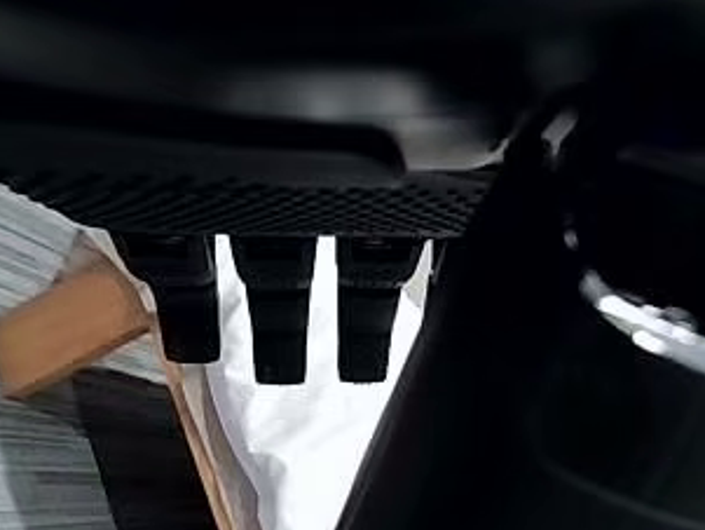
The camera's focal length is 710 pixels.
Point (699, 458) is how far from the camera (meters)?
=> 0.057
How much deeper does point (10, 427) sit in the image than point (549, 507) (meters)?
=> 1.060
Between point (439, 172) and point (268, 458), how much farther out is the latter (meters)?
=> 0.909
From the camera, how far is point (83, 205) (meters)?
=> 0.090
Find the depth of point (439, 303). (in meters)
=> 0.068
